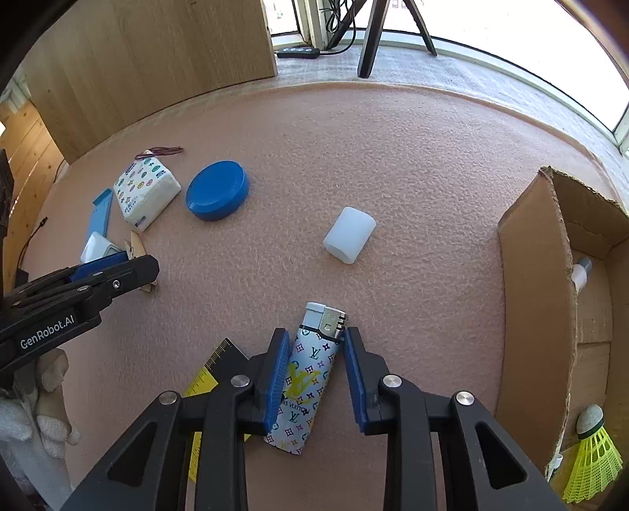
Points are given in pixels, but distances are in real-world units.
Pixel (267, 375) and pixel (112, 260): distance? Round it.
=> 6 inches
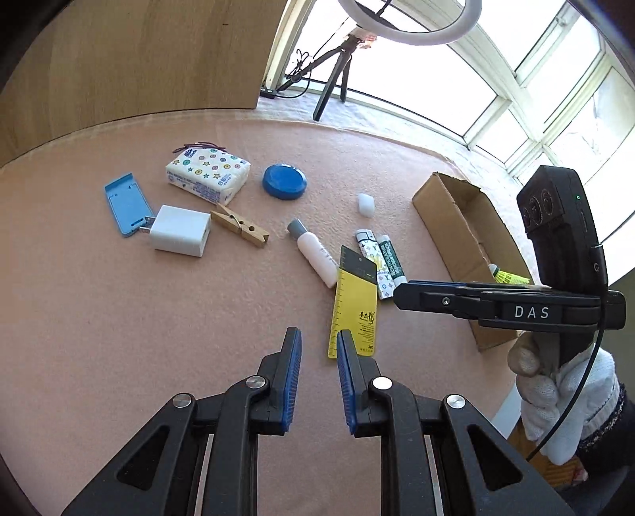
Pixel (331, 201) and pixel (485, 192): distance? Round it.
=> 24 inches
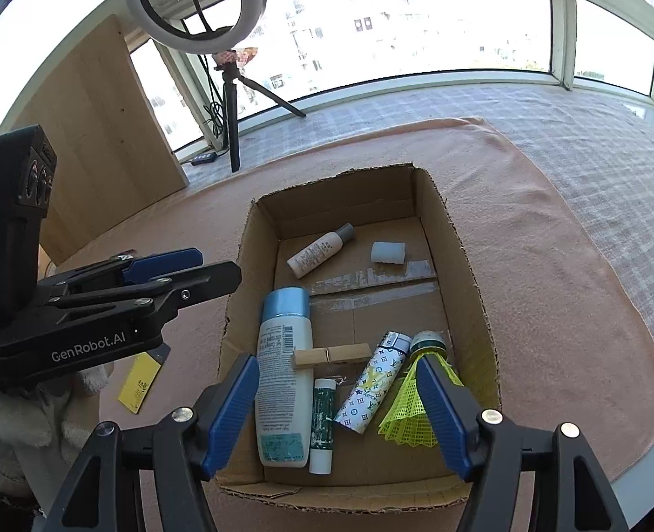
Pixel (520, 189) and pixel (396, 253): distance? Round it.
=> 8 inches
